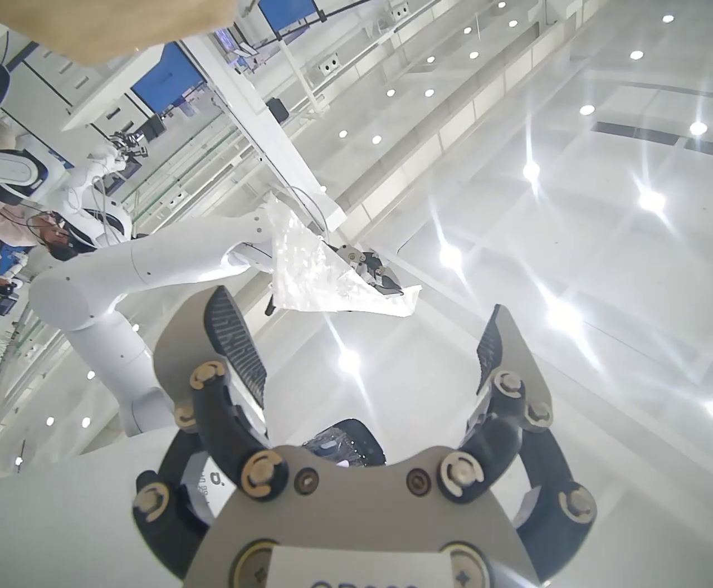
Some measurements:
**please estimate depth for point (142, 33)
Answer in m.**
0.15m

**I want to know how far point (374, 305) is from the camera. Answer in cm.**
43cm

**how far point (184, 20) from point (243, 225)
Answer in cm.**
29cm

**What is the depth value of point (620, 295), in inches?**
190in

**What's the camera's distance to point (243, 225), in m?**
0.43m

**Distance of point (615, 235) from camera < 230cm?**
no

